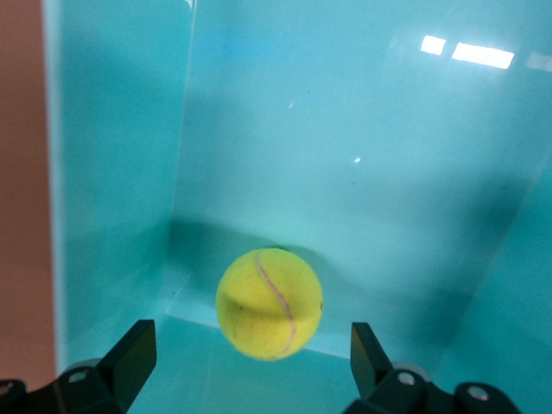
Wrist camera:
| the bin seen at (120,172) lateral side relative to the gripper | left |
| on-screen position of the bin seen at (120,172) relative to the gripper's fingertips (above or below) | above |
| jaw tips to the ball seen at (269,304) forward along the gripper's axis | 1.4 cm |
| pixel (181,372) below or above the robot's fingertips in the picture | below |
